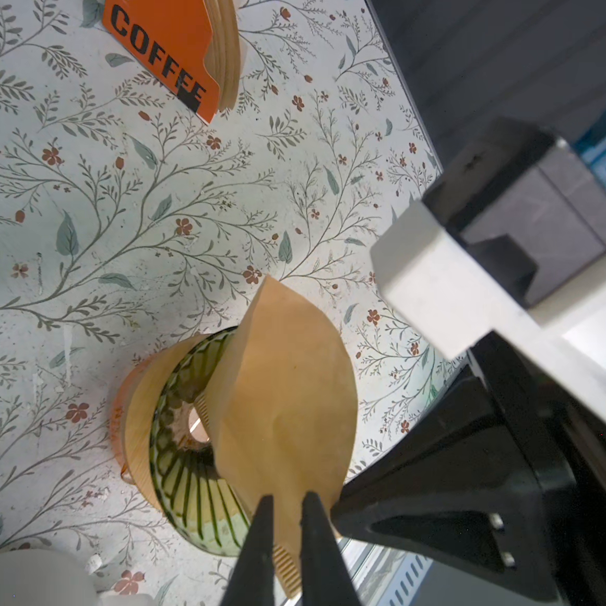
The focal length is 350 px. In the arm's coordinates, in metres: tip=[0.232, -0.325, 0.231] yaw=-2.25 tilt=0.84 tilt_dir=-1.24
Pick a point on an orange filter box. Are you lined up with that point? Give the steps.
Orange filter box: at (164, 29)
Where the gripper would land if lowered vertically: (142, 439)
Offset right in the image: about -0.016 m, after correcting for the viewing angle (in raw pixels, the point is right of the landing spot)
Offset up in the image: about 0.300 m
Image right, in the arm's axes = (cos(yaw), sin(yaw)) = (cos(-2.25), sin(-2.25)) = (-0.628, -0.778)
Image up, in the arm's axes = (-sin(yaw), cos(yaw)) = (0.778, -0.628)
Move = offset right * image right + offset up * image up = -0.016 * (-0.628, -0.778) + 0.300 * (0.778, -0.628) = (0.243, -0.176) m
New position = tip + move = (0.232, -0.325) + (0.243, -0.176) = (0.475, -0.501) m
Distance to move = sqrt(0.243^2 + (-0.176)^2) = 0.300 m
Lined up (within 0.02 m)? 0.300 >= 0.02, so no
